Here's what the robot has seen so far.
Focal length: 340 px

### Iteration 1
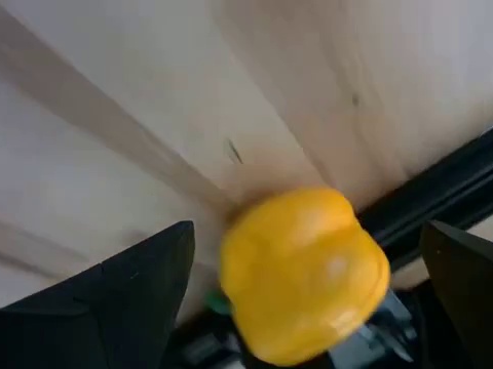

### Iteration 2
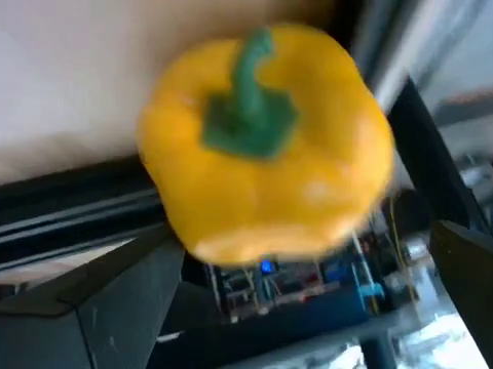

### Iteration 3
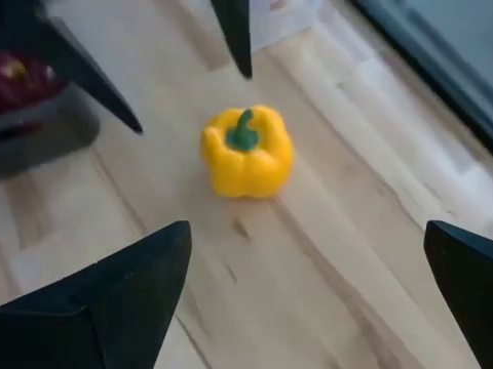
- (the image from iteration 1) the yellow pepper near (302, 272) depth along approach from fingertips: 3 centimeters
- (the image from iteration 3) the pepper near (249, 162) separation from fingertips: 15 centimeters
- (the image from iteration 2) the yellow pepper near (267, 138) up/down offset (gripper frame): up: 4 centimeters
